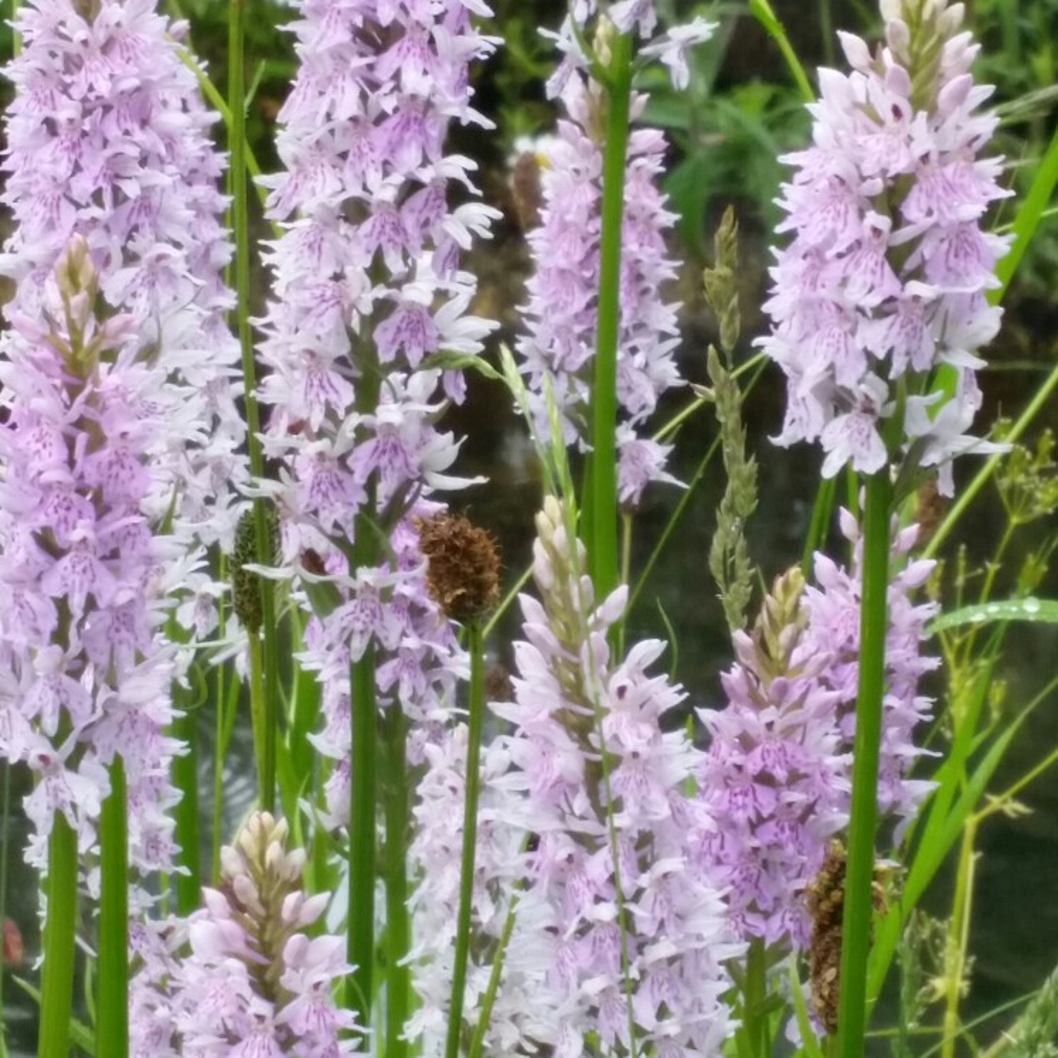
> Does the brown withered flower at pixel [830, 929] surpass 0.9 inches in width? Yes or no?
No
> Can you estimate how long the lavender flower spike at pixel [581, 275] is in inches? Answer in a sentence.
The overall length of the lavender flower spike at pixel [581, 275] works out to 3.6 inches.
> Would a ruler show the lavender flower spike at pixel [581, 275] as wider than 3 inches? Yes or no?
No
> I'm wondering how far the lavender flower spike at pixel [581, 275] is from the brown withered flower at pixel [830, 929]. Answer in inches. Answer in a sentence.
Taking depth into account, the brown withered flower at pixel [830, 929] and the lavender flower spike at pixel [581, 275] are 8.2 inches apart.
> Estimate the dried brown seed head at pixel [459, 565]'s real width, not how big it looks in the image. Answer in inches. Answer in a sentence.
In reality, the dried brown seed head at pixel [459, 565] is 0.4 inches wide.
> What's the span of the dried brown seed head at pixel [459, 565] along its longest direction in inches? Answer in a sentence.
The span of the dried brown seed head at pixel [459, 565] along its longest direction is 0.6 inches.
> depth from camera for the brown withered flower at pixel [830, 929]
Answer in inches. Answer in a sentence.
The distance between the lens and the brown withered flower at pixel [830, 929] is 18.7 inches.
